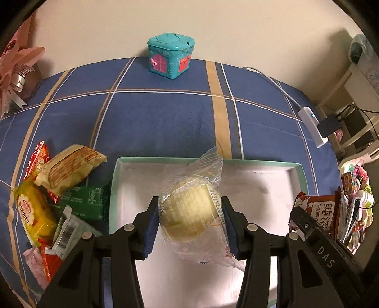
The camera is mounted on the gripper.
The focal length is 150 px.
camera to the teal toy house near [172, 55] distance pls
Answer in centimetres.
Around 21.3 cm.
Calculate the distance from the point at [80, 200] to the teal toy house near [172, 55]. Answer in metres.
About 0.272 m apart.
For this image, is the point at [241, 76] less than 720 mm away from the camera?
Yes
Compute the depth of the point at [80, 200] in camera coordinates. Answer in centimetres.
Approximately 13.8 cm.
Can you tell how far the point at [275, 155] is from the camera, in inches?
The camera is 9.2 in from the point at [275, 155].
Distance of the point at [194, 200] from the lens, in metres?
That's 0.093 m.
